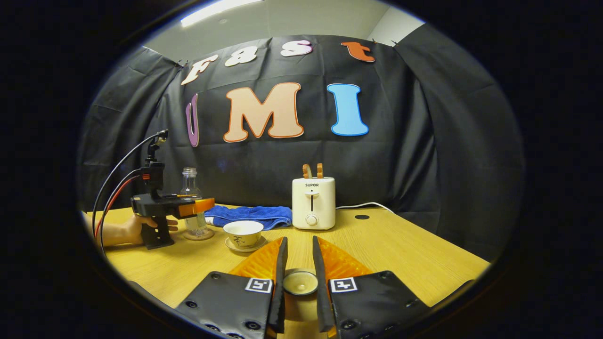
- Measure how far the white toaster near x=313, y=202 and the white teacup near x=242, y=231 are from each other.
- The 3D distance between the white toaster near x=313, y=202 and the white teacup near x=242, y=231 comes to 20.8 centimetres.
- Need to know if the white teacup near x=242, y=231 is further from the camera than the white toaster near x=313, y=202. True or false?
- false
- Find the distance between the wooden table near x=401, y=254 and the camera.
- The wooden table near x=401, y=254 lies at roughly 20.9 centimetres from the camera.
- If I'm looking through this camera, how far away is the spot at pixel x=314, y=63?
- From the viewpoint of this photo, the spot at pixel x=314, y=63 is 59.5 centimetres away.
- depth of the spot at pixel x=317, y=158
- The depth of the spot at pixel x=317, y=158 is 63.1 centimetres.
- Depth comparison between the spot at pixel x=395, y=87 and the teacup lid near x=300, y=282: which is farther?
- Comparing the teacup lid near x=300, y=282 and the spot at pixel x=395, y=87, the more distant object is the spot at pixel x=395, y=87.
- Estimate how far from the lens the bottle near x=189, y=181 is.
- Looking through the camera, the bottle near x=189, y=181 is about 30.5 centimetres away.
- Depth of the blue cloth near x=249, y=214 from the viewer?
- Along the camera's viewing axis, the blue cloth near x=249, y=214 is 49.7 centimetres out.
